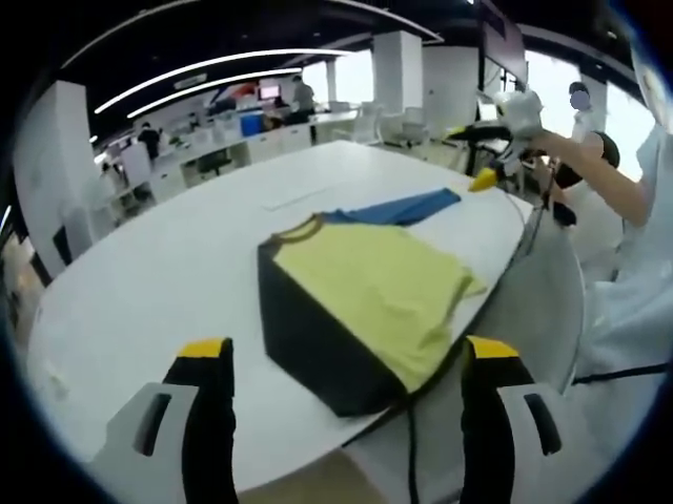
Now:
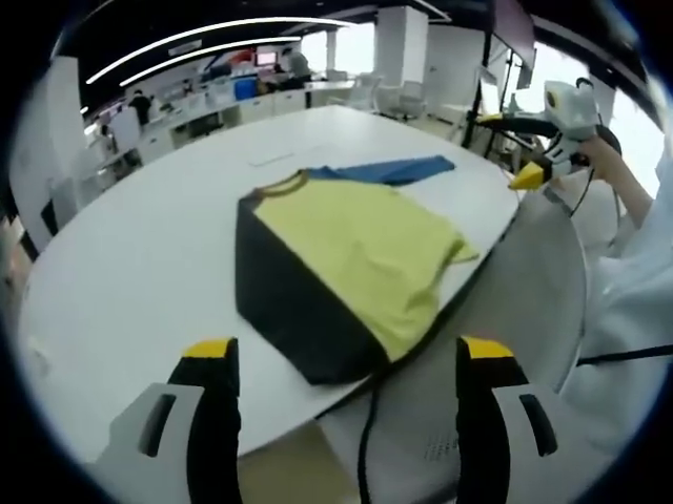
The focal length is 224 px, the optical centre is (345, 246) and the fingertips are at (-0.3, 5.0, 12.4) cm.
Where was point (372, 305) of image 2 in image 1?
[389, 344]
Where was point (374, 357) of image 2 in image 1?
[393, 390]
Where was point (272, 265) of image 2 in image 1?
[293, 310]
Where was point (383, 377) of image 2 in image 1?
[401, 409]
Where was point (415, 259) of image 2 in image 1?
[427, 299]
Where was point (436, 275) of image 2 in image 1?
[448, 312]
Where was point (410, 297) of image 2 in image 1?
[424, 335]
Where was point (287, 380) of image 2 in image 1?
[314, 413]
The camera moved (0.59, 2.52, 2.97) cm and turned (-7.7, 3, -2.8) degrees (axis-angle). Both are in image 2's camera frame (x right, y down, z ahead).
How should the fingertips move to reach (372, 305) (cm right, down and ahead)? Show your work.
Match in image 1: (389, 344)
Lens distortion: small
Corrected for the turn = (389, 344) rotated by (7.7, -3, 2.8) degrees = (371, 311)
Shift in y = 311 - 305 = 6 px, too small to triangulate
Depth by eye ≈ 27.5 cm
Right of the camera ≈ 3.5 cm
Down from the camera ≈ 7.4 cm
Offset = (right, down, depth) - fingertips = (3.5, 7.4, 27.5) - (-0.3, 5.0, 12.4) = (3.8, 2.4, 15.1) cm
Between the fingers? no
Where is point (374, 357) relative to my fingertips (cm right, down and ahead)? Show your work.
Match in image 1: (393, 390)
Lens distortion: too large to triangulate
Depth by eye ≈ 22.0 cm
Right of the camera ≈ 3.1 cm
Down from the camera ≈ 12.1 cm
Offset = (right, down, depth) - fingertips = (3.1, 12.1, 22.0) - (-0.3, 5.0, 12.4) = (3.4, 7.1, 9.6) cm
Between the fingers? no
